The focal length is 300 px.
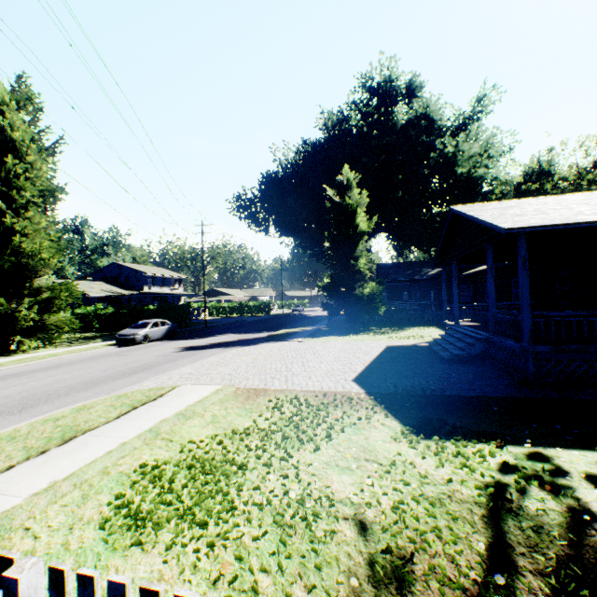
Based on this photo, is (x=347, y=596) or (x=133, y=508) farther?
(x=133, y=508)

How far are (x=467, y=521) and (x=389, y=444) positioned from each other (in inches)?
67.2

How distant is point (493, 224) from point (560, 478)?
7104 millimetres

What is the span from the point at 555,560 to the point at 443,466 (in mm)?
1462

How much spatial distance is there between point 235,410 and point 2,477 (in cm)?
412

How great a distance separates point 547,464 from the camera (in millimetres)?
4652

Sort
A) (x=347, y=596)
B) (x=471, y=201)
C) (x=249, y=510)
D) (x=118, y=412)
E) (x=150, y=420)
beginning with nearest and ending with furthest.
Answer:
(x=347, y=596), (x=249, y=510), (x=150, y=420), (x=118, y=412), (x=471, y=201)

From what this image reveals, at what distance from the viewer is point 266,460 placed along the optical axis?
4.93 m

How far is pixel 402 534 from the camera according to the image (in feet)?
12.4

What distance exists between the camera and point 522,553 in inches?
139

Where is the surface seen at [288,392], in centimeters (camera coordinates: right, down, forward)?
(-29, 276, 879)

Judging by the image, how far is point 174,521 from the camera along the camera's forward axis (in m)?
3.70

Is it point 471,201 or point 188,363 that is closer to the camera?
point 188,363

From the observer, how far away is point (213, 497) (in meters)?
4.15

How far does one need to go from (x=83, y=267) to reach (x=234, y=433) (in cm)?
9052

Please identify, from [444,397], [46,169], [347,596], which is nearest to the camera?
[347,596]

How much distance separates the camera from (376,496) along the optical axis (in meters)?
4.26

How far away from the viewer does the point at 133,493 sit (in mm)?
4219

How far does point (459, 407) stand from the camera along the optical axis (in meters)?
7.12

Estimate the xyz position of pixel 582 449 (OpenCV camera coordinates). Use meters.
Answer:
(4.79, 2.54, 5.04)

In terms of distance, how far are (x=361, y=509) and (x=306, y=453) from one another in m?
1.41

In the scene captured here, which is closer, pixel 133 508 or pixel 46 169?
pixel 133 508

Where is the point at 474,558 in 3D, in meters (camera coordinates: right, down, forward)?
(2.08, 3.07, 3.52)
